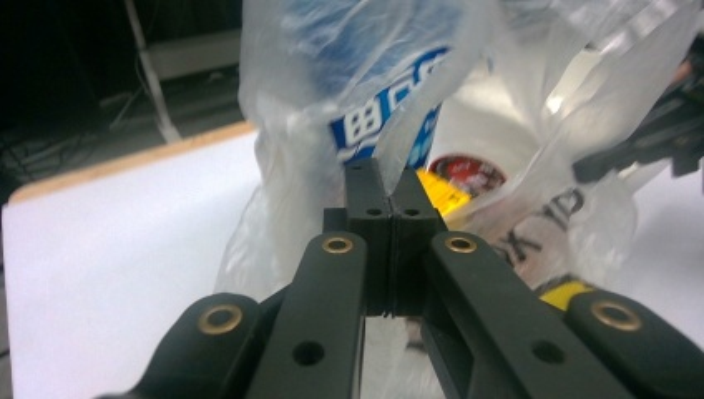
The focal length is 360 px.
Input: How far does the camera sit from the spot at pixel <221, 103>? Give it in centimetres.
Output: 173.8 cm
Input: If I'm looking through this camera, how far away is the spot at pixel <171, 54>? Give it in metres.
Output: 1.529 m
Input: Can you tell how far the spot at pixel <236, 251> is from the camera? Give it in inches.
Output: 12.3 in
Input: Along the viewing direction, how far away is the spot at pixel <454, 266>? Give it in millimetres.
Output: 70 mm
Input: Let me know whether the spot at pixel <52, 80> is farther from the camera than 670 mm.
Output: Yes
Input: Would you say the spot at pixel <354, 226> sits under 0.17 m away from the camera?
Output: Yes
